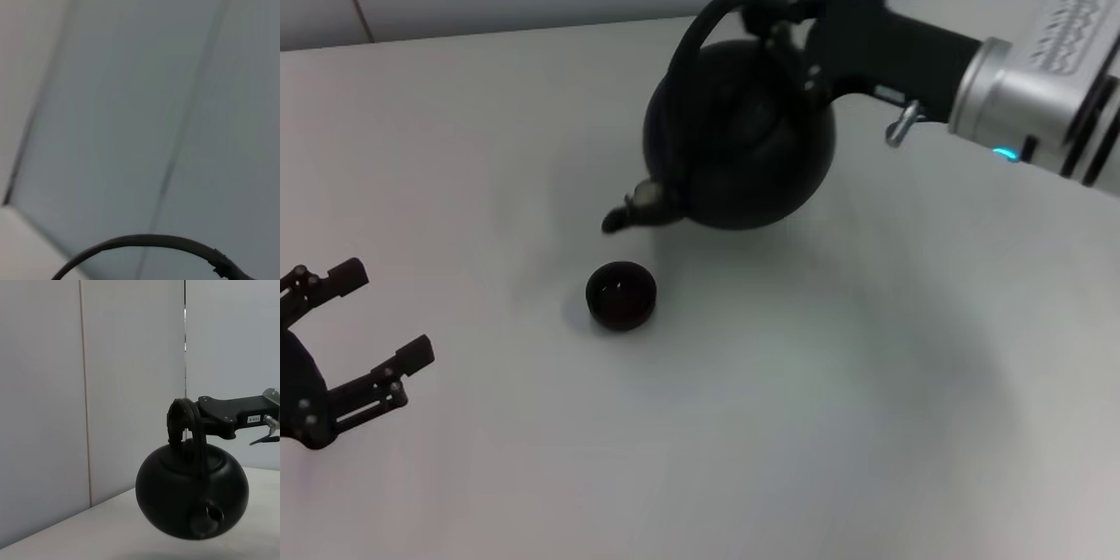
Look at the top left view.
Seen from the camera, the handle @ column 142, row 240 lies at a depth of 57.4 cm.
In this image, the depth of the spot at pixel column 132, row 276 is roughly 58.1 cm.
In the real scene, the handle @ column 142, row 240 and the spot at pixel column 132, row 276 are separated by 5.1 cm, point to point.
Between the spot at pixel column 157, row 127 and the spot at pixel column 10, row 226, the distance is 34.1 cm.
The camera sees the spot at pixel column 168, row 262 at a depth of 53.5 cm.
